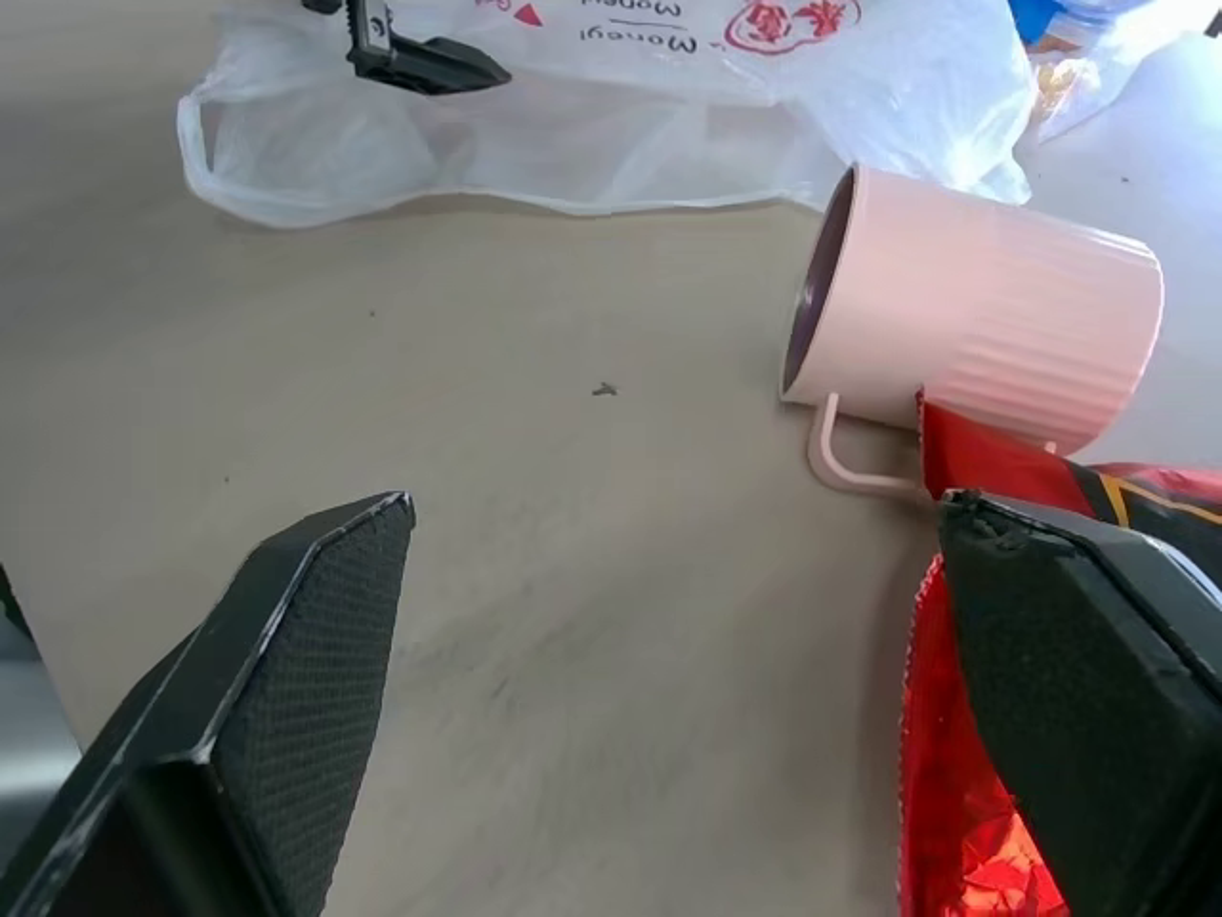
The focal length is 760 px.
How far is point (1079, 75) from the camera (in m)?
0.399
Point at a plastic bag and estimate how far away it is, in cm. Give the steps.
Position in the image: (638, 104)
Endpoints: (178, 113), (1028, 113)
Size in the image = 1028 - 178 = 850 px
Actual size ~ 37.0 cm
Distance = focal length * actual size / size in the image = 760 * 37.0 / 850 = 33.1 cm
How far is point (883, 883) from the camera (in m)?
0.171
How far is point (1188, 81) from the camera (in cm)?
50.0
